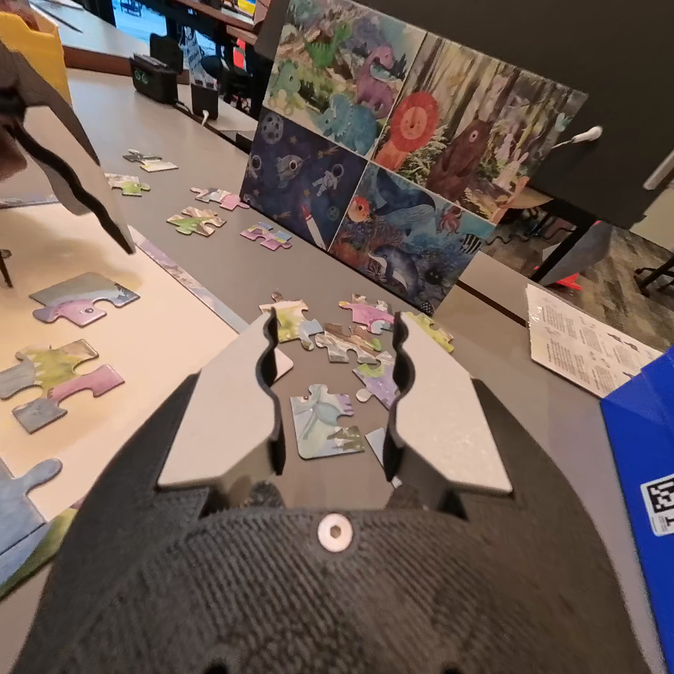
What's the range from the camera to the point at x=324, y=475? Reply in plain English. It's roughly 178 mm from the lens.
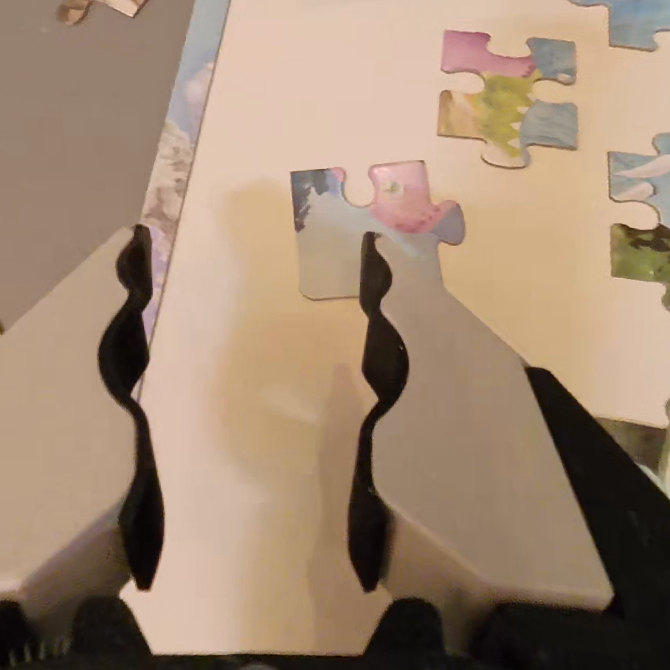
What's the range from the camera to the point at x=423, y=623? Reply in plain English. It's roughly 63 mm from the lens.
